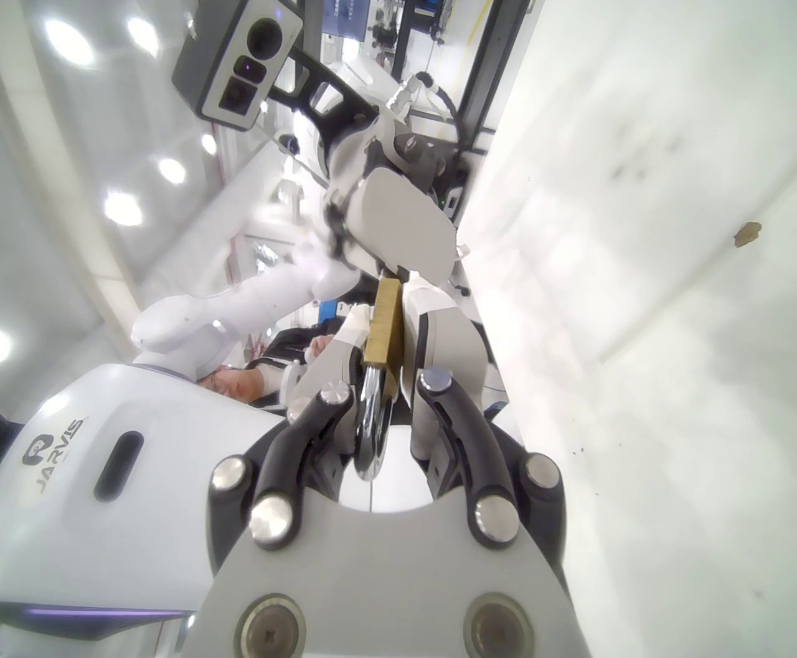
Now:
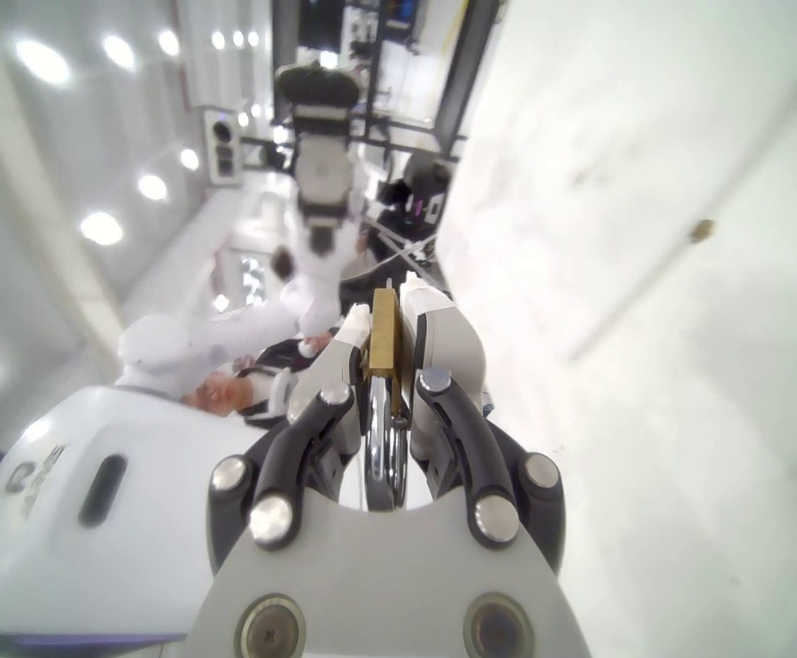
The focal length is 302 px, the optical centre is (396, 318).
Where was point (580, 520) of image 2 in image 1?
[596, 525]
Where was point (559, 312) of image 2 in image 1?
[586, 312]
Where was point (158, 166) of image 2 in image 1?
[178, 149]
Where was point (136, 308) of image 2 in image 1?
[152, 289]
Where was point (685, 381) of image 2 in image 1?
[720, 389]
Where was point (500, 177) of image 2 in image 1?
[528, 170]
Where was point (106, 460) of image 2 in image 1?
[123, 436]
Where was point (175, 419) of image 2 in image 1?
[192, 400]
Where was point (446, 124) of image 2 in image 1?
[471, 115]
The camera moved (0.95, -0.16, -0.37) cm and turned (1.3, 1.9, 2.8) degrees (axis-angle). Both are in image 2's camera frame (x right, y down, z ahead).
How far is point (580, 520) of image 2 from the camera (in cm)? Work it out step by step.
Same point in image 1: (596, 525)
Lens distortion: too large to triangulate
Estimated depth ≈ 21.5 cm
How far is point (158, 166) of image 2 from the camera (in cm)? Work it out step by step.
Same point in image 1: (178, 149)
Lens distortion: too large to triangulate
Estimated depth ≈ 375.6 cm
